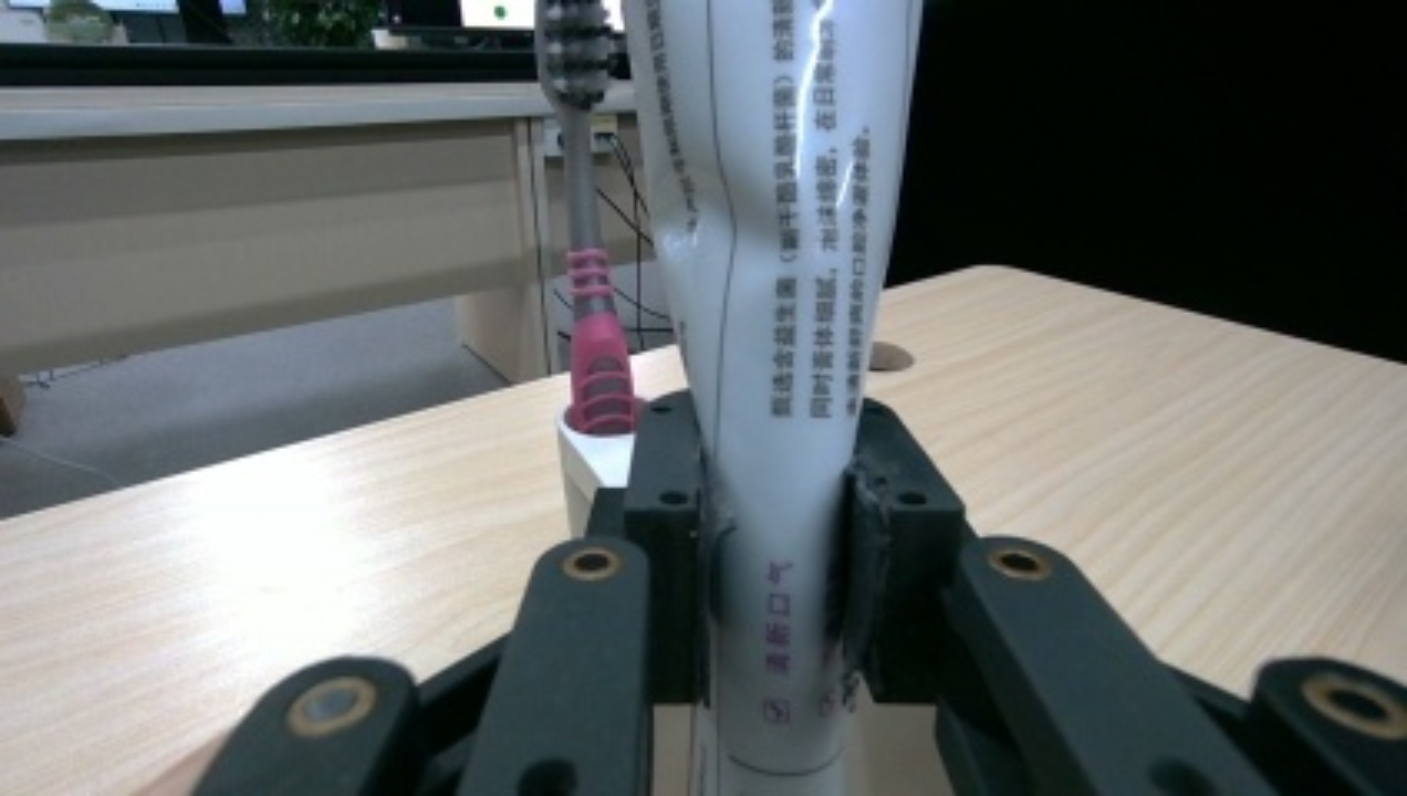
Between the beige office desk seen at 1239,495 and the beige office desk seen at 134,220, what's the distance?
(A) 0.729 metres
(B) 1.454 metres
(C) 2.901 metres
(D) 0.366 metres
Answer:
B
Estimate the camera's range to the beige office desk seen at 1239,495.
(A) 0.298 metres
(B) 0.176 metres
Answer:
A
